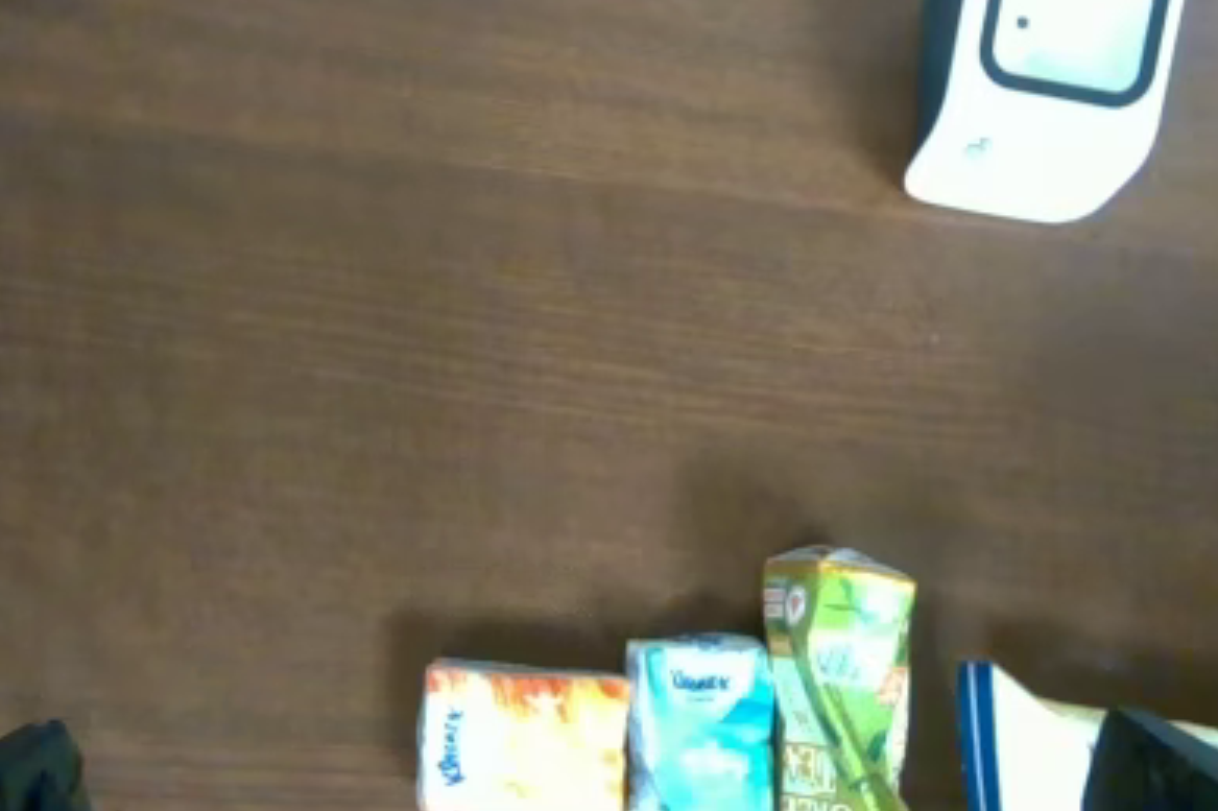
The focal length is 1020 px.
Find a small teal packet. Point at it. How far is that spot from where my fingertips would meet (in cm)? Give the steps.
Where the fingertips would meet: pixel (587, 773), depth ~ 9.5 cm
Small teal packet: pixel (699, 724), depth ~ 36.8 cm
Forward = object depth - fingertip depth = 36.8 - 9.5 = 27.3 cm
Right of the fingertips ~ 3.8 cm
Down from the fingertips ~ 7.9 cm
Distance = sqrt(forward**2 + right**2 + down**2) = sqrt(27.3**2 + 3.8**2 + 7.9**2) = 28.7 cm
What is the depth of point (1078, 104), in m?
0.40
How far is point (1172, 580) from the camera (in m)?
0.43
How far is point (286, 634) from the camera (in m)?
0.39
